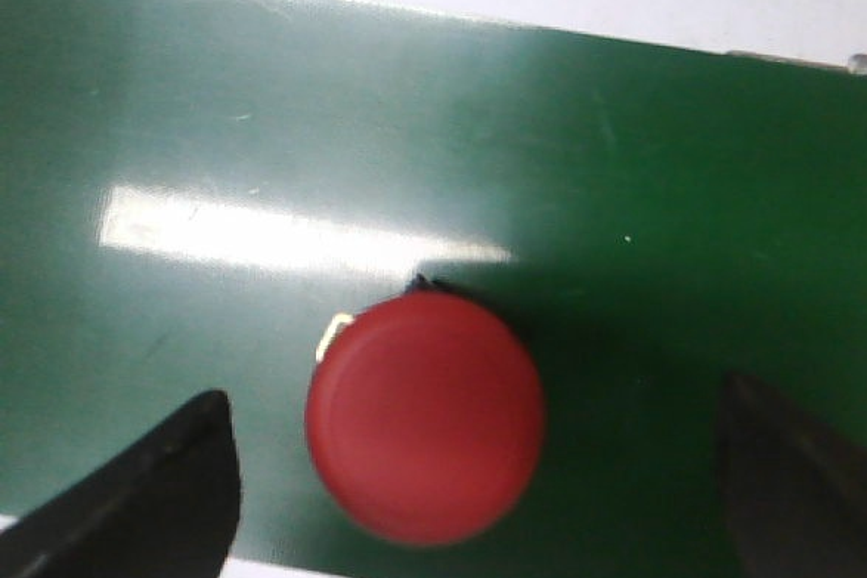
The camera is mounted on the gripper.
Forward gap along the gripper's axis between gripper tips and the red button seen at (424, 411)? 0.011 m.
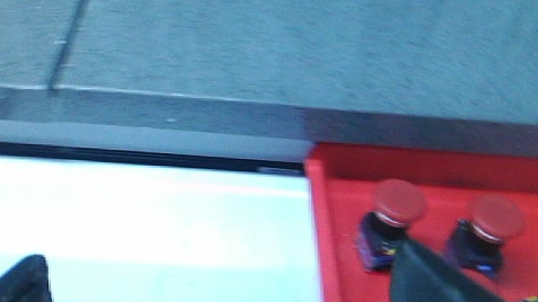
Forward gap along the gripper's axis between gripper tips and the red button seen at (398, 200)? 0.261 m.
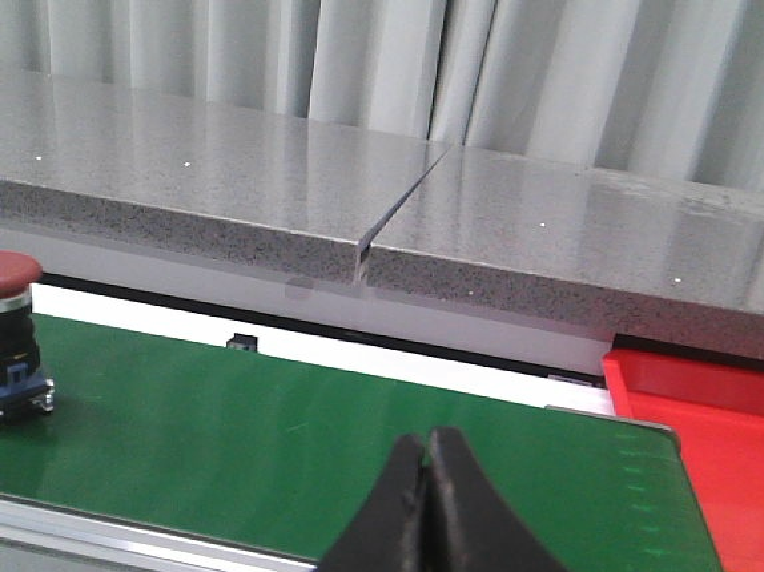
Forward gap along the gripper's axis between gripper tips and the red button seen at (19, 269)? 0.165 m.
